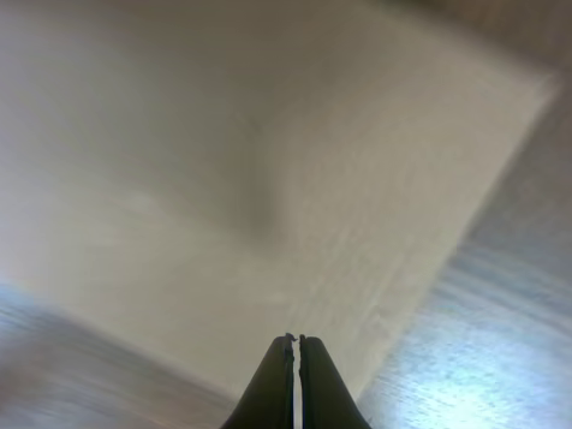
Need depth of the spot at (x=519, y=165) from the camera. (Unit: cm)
20.2 centimetres
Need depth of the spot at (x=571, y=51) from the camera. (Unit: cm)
18.5 centimetres
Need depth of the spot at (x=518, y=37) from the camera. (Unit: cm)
18.7 centimetres
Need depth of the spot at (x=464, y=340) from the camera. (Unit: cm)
23.0 centimetres
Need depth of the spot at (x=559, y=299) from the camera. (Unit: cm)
21.6 centimetres
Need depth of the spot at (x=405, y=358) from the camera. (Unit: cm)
23.9 centimetres
